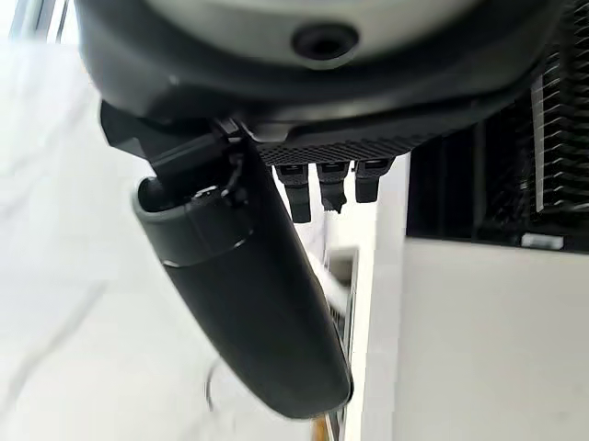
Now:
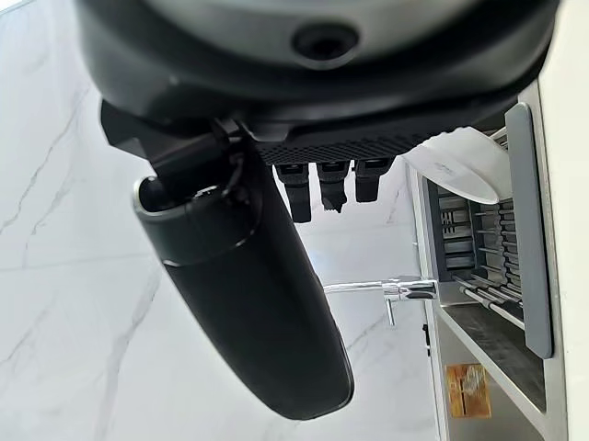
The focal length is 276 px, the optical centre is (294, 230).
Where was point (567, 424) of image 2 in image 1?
out of view
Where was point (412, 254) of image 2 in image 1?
hidden
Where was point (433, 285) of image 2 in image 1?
hidden
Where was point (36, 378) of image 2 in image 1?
out of view
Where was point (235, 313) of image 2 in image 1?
on the gripper
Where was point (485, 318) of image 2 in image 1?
hidden
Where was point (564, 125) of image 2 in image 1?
[354, 335]
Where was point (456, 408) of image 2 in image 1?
out of view
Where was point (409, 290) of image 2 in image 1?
hidden
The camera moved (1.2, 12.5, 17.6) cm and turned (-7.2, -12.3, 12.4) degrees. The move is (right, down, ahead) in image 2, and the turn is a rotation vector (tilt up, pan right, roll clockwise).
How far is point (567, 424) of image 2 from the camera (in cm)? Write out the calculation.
Same point in image 1: out of view, so can't triangulate
Depth ≈ 18.9 cm
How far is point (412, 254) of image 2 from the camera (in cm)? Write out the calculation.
Same point in image 1: hidden, so can't triangulate
Depth ≈ 65.0 cm
